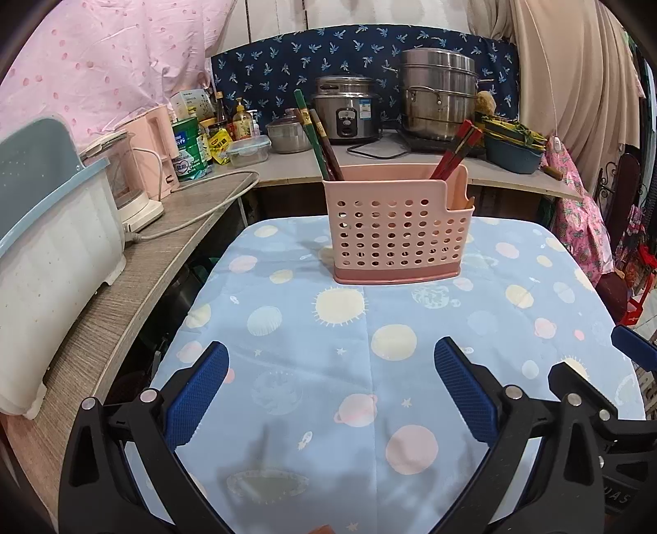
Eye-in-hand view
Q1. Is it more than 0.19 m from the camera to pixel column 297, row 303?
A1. Yep

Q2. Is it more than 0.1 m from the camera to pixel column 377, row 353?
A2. Yep

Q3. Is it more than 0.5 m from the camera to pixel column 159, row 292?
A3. Nope

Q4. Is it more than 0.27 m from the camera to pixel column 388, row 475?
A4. Nope

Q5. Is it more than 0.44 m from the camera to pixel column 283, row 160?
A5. Yep

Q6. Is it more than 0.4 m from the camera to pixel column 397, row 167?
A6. Nope

